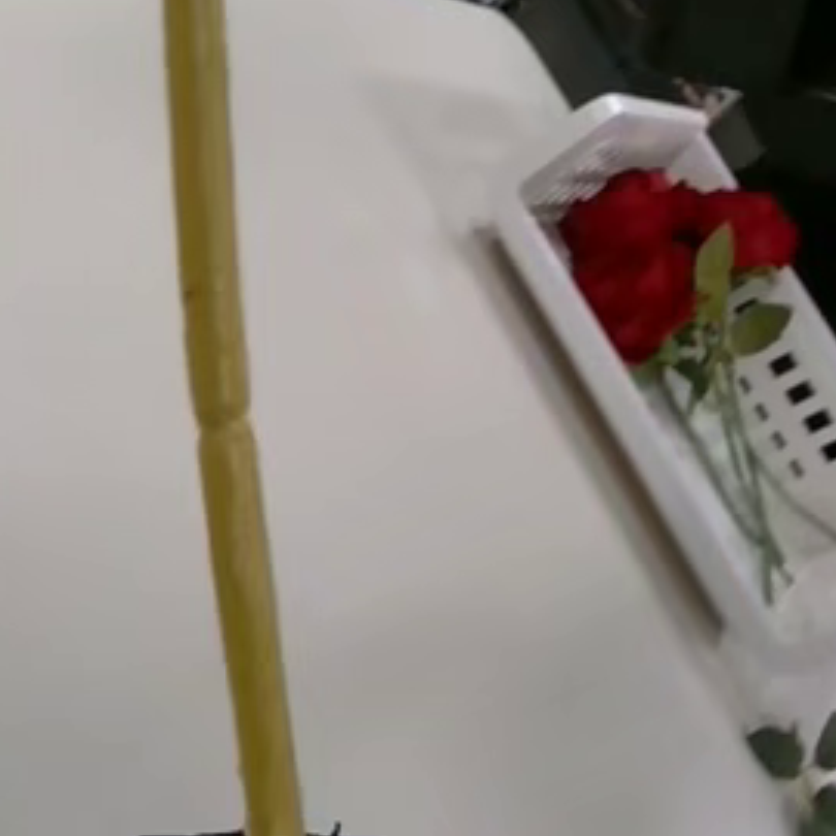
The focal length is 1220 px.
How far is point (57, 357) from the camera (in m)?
0.45
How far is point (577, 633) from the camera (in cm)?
62.7
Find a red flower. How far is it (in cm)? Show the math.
Position in the image: (639, 304)
Opposite edges: (632, 256), (650, 353)
Apparent span = √((650 − 632)² + (353 − 256)²) = 99 px
Actual span ≈ 6.7 cm
Distance from the camera = focal length × actual span ÷ apparent span = 1220 × 6.7 ÷ 99 = 82.6 cm
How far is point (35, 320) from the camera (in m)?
0.45
